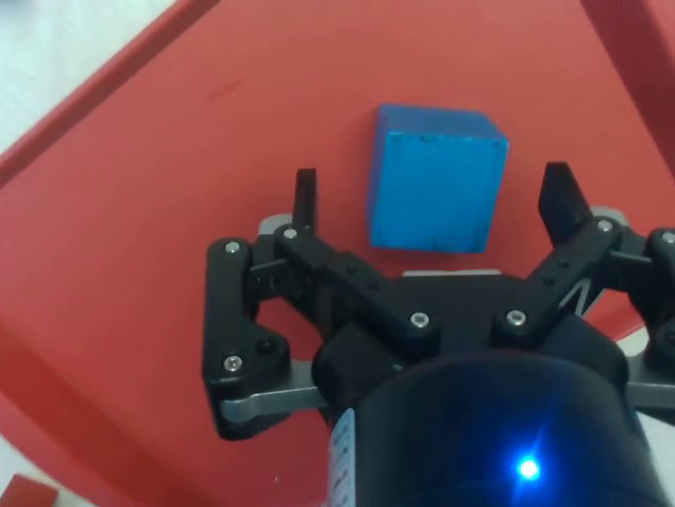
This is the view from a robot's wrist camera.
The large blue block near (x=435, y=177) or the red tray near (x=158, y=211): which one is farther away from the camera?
the red tray

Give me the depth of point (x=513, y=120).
about 0.295 metres

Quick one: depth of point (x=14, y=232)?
about 0.318 metres

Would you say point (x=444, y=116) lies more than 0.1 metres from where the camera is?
yes

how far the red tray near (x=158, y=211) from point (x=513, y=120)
about 0.173 metres

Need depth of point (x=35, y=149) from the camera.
about 0.294 metres

